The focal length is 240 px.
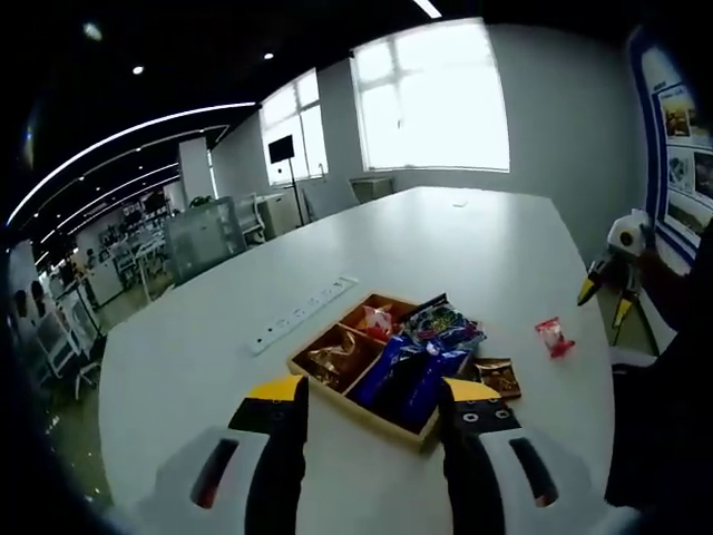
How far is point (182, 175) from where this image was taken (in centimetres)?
342.6

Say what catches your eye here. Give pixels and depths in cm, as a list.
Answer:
- pink-red candy packet (549, 336): 27.9 cm
- brown nut packet (496, 377): 25.6 cm
- colourful packet (440, 323): 31.1 cm
- power strip (301, 315): 45.3 cm
- wooden divided box (334, 394): 23.6 cm
- big white table (446, 245): 69.2 cm

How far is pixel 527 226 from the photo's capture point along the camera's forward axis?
0.783 m

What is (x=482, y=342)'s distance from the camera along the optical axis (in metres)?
0.328

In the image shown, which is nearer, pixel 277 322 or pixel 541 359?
pixel 541 359

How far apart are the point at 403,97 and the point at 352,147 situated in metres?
0.928

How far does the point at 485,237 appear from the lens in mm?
717

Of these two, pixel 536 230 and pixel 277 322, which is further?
pixel 536 230

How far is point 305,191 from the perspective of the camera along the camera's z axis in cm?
150.7

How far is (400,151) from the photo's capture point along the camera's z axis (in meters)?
2.393

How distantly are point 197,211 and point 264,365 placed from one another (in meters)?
1.030

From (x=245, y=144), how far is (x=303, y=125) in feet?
6.268

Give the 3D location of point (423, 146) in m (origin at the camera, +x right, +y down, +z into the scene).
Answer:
(0.584, -1.345, 2.220)

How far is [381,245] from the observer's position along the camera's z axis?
0.749 meters

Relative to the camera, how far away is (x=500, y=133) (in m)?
1.678

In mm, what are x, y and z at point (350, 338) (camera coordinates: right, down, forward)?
(-26, 91, 313)

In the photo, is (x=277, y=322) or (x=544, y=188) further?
(x=544, y=188)

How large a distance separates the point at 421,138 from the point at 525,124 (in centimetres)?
112.8
